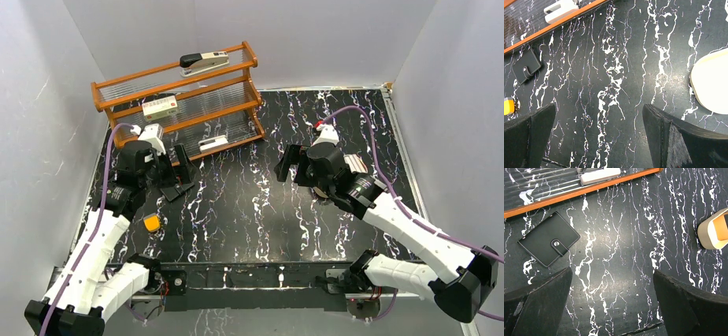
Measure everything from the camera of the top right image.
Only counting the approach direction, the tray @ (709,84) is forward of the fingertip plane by 98 mm.
